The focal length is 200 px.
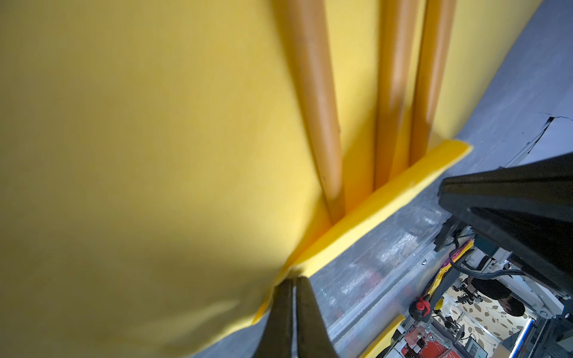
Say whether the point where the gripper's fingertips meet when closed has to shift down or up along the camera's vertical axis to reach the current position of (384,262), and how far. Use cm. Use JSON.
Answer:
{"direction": "down", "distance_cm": 2.5}

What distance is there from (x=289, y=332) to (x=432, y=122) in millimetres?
101

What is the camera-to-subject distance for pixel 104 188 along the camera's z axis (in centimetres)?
3.8

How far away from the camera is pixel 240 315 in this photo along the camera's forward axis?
8.8cm

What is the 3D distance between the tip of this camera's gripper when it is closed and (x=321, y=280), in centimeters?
3.6

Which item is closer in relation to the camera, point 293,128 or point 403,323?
point 293,128

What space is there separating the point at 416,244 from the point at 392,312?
0.255m

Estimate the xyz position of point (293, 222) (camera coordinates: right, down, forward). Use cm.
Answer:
(0.1, 1.6, 7.5)

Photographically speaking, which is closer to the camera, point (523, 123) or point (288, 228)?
point (288, 228)

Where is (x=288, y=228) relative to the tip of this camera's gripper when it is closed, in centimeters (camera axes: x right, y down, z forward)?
(0.0, -3.3, -1.9)

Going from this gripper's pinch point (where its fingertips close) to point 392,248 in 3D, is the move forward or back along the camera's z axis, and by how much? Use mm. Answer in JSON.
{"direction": "forward", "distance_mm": 87}

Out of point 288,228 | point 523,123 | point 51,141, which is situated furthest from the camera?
point 523,123

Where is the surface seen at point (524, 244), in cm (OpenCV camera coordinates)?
(12.2, 3.3, 10.5)

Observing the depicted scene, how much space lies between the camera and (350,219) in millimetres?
88

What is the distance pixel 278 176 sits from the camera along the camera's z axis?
0.198 ft

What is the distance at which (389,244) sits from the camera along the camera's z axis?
16.8 centimetres

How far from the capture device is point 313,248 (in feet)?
0.284

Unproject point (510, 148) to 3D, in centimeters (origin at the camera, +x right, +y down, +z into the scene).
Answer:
(31.3, -3.7, 28.6)

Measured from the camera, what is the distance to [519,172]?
0.325 ft

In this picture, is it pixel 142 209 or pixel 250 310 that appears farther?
pixel 250 310

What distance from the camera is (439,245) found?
1.012 ft

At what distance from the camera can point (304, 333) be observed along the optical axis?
6.3 centimetres

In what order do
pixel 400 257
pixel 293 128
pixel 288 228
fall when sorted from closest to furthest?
pixel 293 128, pixel 288 228, pixel 400 257

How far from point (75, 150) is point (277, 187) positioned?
1.71 inches

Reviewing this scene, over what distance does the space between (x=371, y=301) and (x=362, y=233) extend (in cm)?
18.9

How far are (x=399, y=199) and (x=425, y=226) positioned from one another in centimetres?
15.7

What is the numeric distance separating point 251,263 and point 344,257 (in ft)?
0.241
